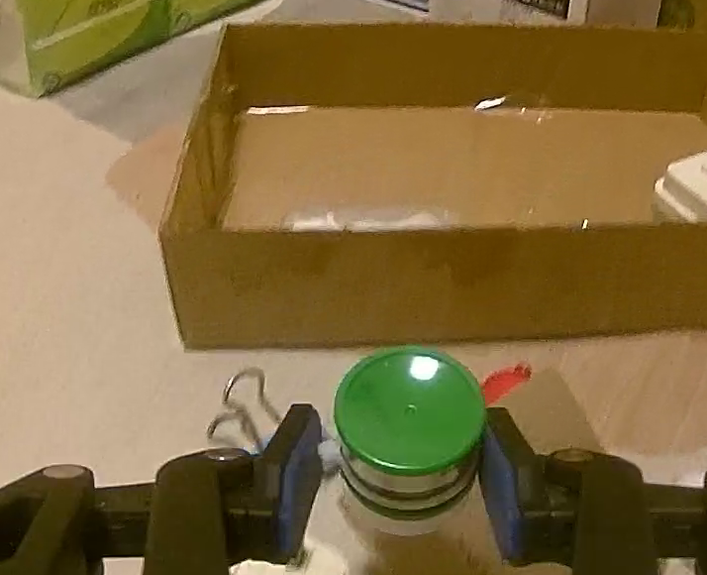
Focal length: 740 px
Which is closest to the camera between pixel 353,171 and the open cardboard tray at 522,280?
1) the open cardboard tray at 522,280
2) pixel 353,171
1
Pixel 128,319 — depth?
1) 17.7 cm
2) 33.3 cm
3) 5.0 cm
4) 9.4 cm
2
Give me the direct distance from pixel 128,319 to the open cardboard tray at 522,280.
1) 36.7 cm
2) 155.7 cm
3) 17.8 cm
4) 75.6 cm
3
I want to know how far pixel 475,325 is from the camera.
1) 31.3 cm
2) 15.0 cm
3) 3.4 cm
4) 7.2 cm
1
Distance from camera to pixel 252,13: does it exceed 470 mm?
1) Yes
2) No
1
